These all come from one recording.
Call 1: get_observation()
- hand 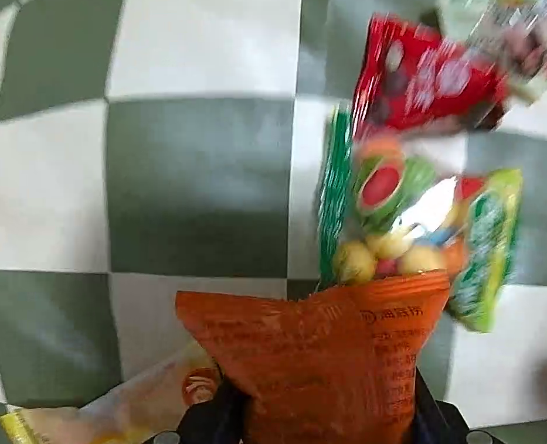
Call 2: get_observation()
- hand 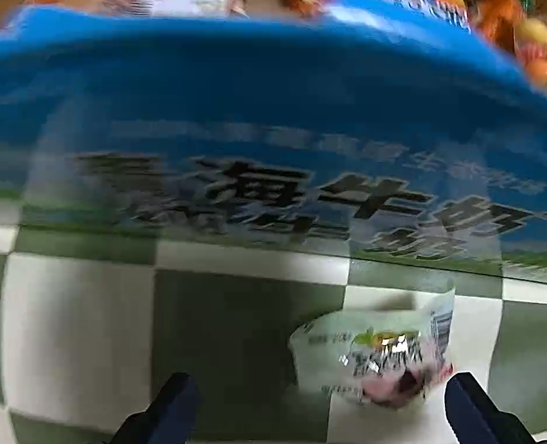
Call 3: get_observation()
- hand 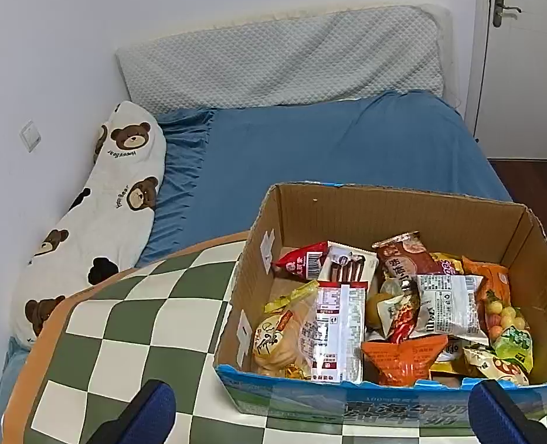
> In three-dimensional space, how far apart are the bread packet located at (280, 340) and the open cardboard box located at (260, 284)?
approx. 8.8 centimetres
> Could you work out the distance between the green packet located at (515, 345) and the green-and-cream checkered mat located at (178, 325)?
approx. 37.9 centimetres
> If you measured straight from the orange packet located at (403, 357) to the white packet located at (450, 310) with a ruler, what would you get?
approx. 6.8 centimetres
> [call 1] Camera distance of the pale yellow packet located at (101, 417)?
approx. 13.8 centimetres
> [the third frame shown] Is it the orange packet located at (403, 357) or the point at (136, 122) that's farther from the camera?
the point at (136, 122)
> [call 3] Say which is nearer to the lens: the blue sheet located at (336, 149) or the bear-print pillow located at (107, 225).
the bear-print pillow
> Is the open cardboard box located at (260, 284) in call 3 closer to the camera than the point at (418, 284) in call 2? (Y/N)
N
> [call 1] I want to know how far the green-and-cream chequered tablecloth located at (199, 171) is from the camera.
approx. 14.0 centimetres
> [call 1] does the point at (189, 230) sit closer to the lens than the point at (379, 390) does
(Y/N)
N
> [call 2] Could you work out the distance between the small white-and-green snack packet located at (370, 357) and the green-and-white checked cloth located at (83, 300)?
approx. 11.8 centimetres
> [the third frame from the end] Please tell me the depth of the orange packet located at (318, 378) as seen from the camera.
approx. 7.9 centimetres
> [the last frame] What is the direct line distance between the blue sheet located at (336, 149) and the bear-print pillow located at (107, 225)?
approx. 81.2 centimetres
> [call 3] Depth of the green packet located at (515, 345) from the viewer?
approx. 29.2 centimetres
